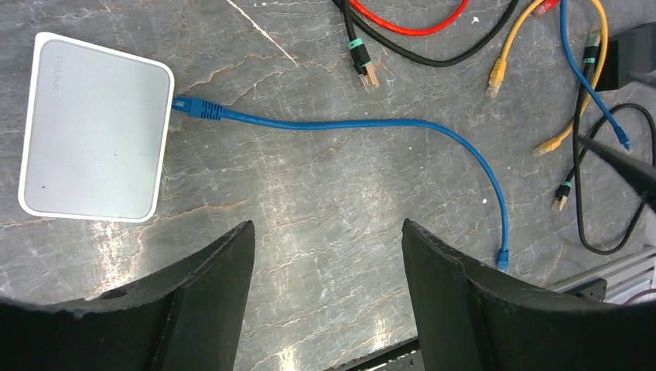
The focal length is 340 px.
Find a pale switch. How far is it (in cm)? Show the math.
Location: (96, 127)
Endpoints: (87, 219), (106, 47)
Span in the image = sqrt((106 - 87)^2 + (219 - 47)^2) = 173 px
Real span: about 10.3 cm
Distance from the camera = focal length * real span / span in the image = 340 * 10.3 / 173 = 20.2 cm
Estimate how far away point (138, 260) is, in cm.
24.1
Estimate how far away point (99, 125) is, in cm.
19.8
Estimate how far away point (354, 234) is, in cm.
32.5
